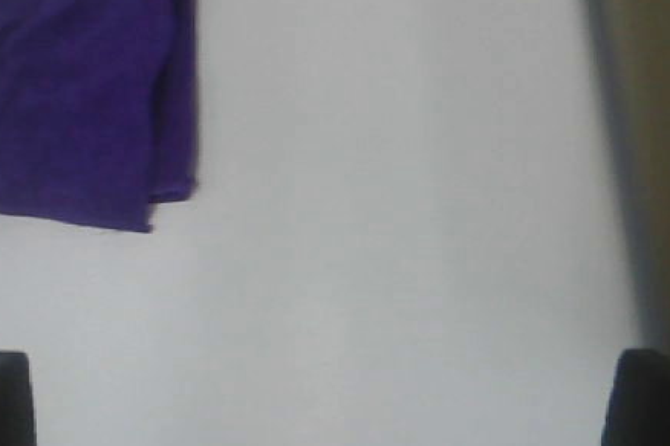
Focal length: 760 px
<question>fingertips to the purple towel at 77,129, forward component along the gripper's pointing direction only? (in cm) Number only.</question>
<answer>37</answer>
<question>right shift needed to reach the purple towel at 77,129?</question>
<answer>no</answer>
